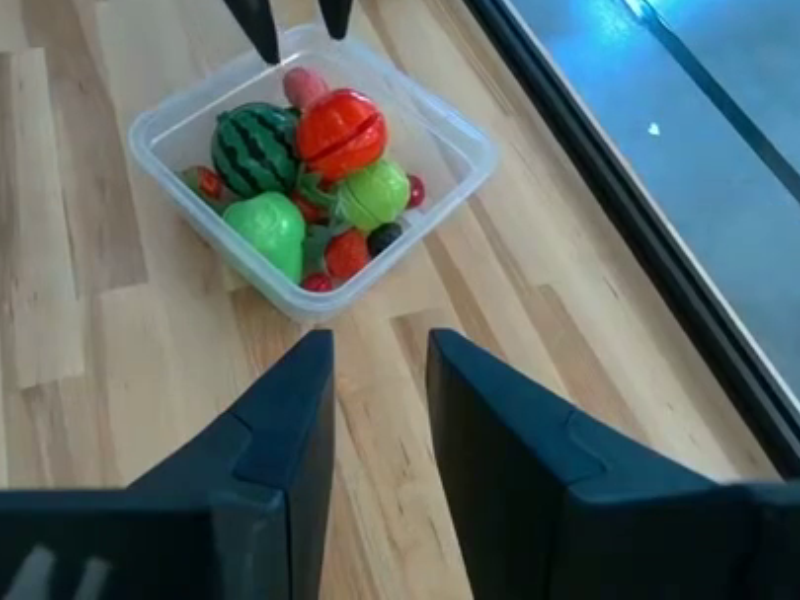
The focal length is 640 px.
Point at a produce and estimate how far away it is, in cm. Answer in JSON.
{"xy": [265, 218], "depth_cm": 37.3}
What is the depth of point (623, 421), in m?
0.384
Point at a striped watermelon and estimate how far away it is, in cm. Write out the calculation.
Position in the image: (251, 145)
Edges: (211, 151), (294, 147)
Size in the image = √((294 − 211)² + (151 − 147)²) = 83 px
Actual size ≈ 5.3 cm
Depth = focal length × actual size / size in the image = 640 × 5.3 / 83 = 40.9 cm
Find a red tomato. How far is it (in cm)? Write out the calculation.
Position in the image: (340, 125)
Edges: (299, 153), (380, 113)
Size in the image = √((380 − 299)² + (153 − 113)²) = 90 px
Actual size ≈ 5.4 cm
Depth = focal length × actual size / size in the image = 640 × 5.4 / 90 = 38.4 cm
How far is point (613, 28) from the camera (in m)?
2.194
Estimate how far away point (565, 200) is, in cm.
47.6
